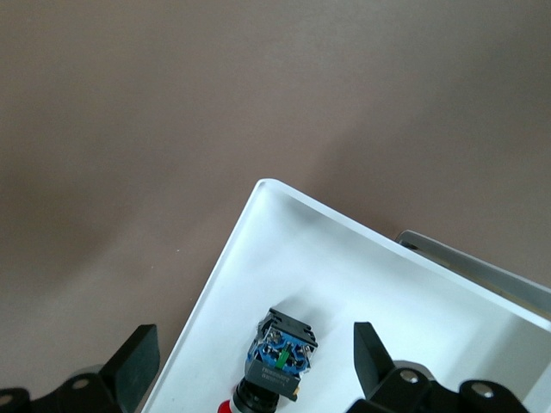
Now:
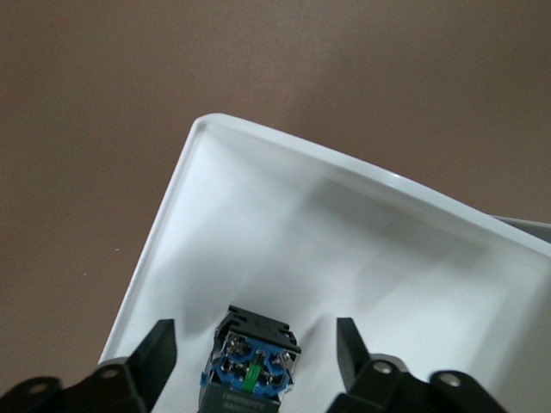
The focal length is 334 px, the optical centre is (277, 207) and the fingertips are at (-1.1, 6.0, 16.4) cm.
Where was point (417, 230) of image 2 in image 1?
[422, 273]
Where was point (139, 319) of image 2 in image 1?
[206, 312]
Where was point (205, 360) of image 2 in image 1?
[249, 343]
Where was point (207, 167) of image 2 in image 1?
[263, 211]
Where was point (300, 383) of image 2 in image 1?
[315, 367]
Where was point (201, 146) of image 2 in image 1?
[260, 196]
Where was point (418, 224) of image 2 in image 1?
[423, 270]
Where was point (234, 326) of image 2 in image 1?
[274, 323]
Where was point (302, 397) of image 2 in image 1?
[315, 377]
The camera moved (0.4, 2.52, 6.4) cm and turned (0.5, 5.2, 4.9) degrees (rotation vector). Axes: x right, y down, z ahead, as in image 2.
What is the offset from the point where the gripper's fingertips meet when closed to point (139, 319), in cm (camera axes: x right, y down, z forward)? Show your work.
Same point in image 1: (206, 312)
Lens distortion: small
Corrected for the turn = (206, 312) rotated by (-0.5, -5.2, -4.9) degrees = (183, 325)
Parallax in x = 183 - 139 = 44 px
Pixels from centre = 183 - 277 = -94 px
Depth = (focal length * move right - pixels from centre * move ahead) / parallax = (334 * 0.4 - (-94) * 6.4) / 44 = (133.6 - (-601.6)) / 44 = 735.2 / 44 = 16.7 cm
Right of the camera = (x - centre x) * depth / focal length = (139 - 277) * 16.7 / 334 = -6.9 cm
Down from the camera = (y - centre y) * depth / focal length = (319 - 207) * 16.7 / 334 = 5.6 cm
From the fingertips = (right, down, depth) - fingertips = (-6.9, 5.6, 16.7) - (-1.1, 6.0, 16.4) = (-5.8, -0.4, 0.3) cm
Would the fingertips close on that exact spot? no
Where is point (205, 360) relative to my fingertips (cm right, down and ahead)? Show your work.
Same point in image 1: (249, 343)
Lens distortion: small
Corrected for the turn = (249, 343) rotated by (-0.5, -5.2, -4.9) degrees = (230, 351)
Parallax in x = 230 - 205 = 25 px
Pixels from centre = 230 - 277 = -47 px
Depth = (focal length * move right - pixels from centre * move ahead) / parallax = (334 * 0.4 - (-47) * 6.4) / 25 = (133.6 - (-300.8)) / 25 = 434.4 / 25 = 17.4 cm
Right of the camera = (x - centre x) * depth / focal length = (205 - 277) * 17.4 / 334 = -3.8 cm
Down from the camera = (y - centre y) * depth / focal length = (360 - 207) * 17.4 / 334 = 8.0 cm
From the fingertips = (right, down, depth) - fingertips = (-3.8, 8.0, 17.4) - (-1.1, 6.0, 16.4) = (-2.7, 2.0, 1.0) cm
Would the fingertips close on that exact spot? no
